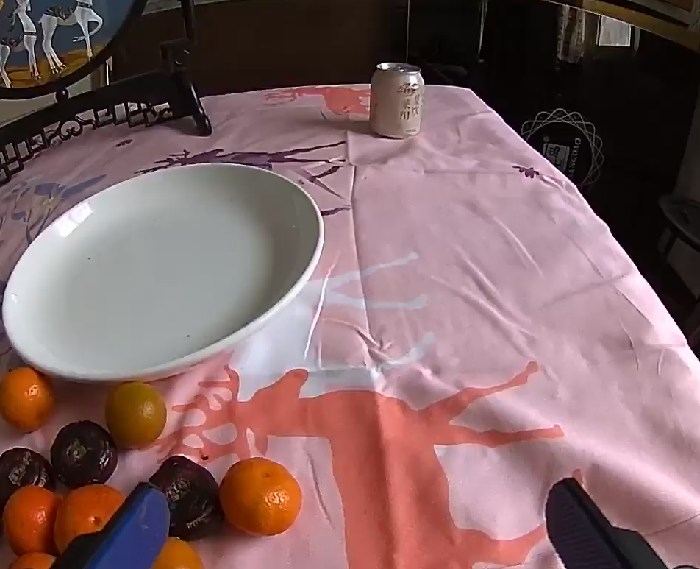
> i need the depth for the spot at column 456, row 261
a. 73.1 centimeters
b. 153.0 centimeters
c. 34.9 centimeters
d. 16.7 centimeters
c. 34.9 centimeters
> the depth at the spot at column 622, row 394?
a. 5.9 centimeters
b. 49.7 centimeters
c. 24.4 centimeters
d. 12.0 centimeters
c. 24.4 centimeters
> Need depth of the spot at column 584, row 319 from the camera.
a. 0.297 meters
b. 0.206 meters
a. 0.297 meters
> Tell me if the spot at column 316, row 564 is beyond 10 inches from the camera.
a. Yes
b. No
b. No
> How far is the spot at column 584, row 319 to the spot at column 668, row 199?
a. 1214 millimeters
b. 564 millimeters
a. 1214 millimeters
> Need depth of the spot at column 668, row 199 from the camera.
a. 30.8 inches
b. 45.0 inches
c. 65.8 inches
b. 45.0 inches
